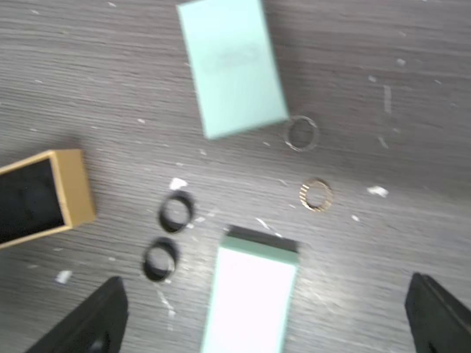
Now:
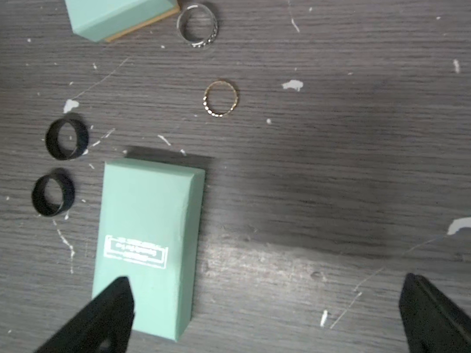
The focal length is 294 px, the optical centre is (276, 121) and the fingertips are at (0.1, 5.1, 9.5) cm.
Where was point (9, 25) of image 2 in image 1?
[122, 104]
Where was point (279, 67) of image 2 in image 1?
[367, 175]
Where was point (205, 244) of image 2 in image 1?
[292, 315]
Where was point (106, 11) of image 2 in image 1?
[237, 124]
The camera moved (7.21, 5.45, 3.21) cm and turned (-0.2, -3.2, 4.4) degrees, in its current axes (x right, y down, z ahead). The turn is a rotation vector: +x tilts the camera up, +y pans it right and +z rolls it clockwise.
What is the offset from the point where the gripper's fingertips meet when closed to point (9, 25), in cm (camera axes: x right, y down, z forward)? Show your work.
Match in image 1: (122, 104)
Lens distortion: small
With the camera's turn undone = (122, 104) rotated by (0.2, 3.2, -4.4) degrees = (141, 114)
Disparity in x = 141 - 9 = 132 px
Pixels from centre = 141 - 276 = -135 px
Depth = (focal length * move right - pixels from centre * move ahead) / disparity = (294 * 7.21 - (-135) * 3.21) / 132 = (2119.74 - (-433.35)) / 132 = 2553.09 / 132 = 19.3 cm
Right of the camera: about -17.6 cm
Down from the camera: about -5.9 cm
From the fingertips = (right, down, depth) - fingertips = (-17.6, -5.9, 19.3) - (0.1, 5.1, 9.5) = (-17.7, -11.0, 9.8) cm
Is that point where the fingertips would close? no
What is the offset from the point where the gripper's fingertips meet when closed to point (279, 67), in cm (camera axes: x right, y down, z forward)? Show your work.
Match in image 1: (367, 175)
Lens distortion: small
With the camera's turn undone = (367, 175) rotated by (0.2, 3.2, -4.4) degrees = (389, 167)
Disparity in x = 389 - 279 = 110 px
Pixels from centre = 389 - 276 = 113 px
Depth = (focal length * move right - pixels from centre * move ahead) / disparity = (294 * 7.21 - 113 * 3.21) / 110 = (2119.74 - 362.73) / 110 = 1757.01 / 110 = 16.0 cm
Right of the camera: about 0.2 cm
Down from the camera: about -2.7 cm
From the fingertips = (right, down, depth) - fingertips = (0.2, -2.7, 16.0) - (0.1, 5.1, 9.5) = (0.1, -7.8, 6.5) cm
Is that point where the fingertips would close? no
